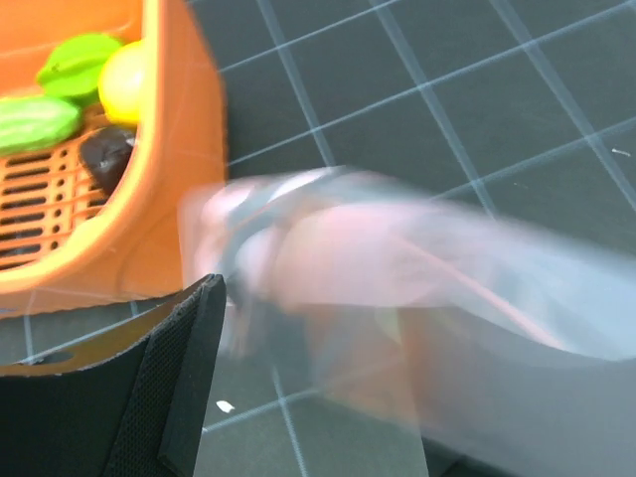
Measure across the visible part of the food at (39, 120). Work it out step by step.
Physical size: about 4.6 cm
Endpoints: (38, 97), (42, 148)
Size in pixels = sqrt((42 - 38)^2 + (148 - 97)^2) = 51 px
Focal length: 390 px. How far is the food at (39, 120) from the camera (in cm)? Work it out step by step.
Depth = focal length * physical size / size in pixels = 390 * 4.6 / 51 = 35.2 cm
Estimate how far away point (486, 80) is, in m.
0.36
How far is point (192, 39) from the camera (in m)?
0.28
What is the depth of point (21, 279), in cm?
17.6
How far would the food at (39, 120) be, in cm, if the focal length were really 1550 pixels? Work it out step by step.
Depth = focal length * physical size / size in pixels = 1550 * 4.6 / 51 = 139.8 cm
